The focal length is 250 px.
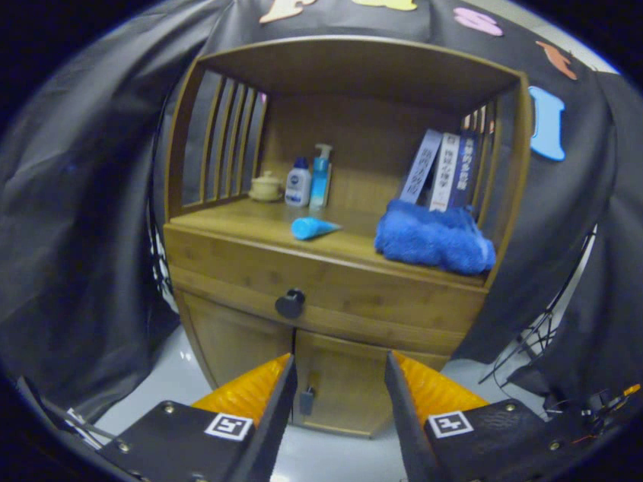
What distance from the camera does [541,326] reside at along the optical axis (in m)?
0.757

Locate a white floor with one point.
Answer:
(338,459)

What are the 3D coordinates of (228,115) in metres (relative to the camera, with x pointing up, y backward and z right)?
(0.332, -0.472, -0.216)

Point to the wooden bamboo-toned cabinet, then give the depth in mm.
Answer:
(338, 284), 338 mm

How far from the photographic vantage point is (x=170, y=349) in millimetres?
816

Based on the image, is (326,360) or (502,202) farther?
(326,360)

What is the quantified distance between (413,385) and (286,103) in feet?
2.494

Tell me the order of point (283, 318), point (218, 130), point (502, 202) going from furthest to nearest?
1. point (218, 130)
2. point (283, 318)
3. point (502, 202)

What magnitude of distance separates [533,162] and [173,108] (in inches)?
47.75

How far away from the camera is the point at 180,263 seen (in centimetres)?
40.3

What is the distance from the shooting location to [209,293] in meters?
0.408

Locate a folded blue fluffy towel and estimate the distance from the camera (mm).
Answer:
[434, 237], 304 mm

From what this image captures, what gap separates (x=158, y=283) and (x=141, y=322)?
255mm

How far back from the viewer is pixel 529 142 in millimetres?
219

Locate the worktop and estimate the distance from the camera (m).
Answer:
(246, 227), 0.418 m

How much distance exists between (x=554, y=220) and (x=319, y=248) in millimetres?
767

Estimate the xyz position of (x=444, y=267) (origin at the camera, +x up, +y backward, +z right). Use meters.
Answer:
(-0.040, -0.311, 0.167)

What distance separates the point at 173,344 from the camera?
0.849 m

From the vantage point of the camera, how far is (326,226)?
0.423 metres

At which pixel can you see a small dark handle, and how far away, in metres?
(307, 400), 0.458 metres

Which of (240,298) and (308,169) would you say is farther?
(308,169)

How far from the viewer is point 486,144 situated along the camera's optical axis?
354mm

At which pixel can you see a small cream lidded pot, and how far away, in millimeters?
(266, 186), 613 millimeters
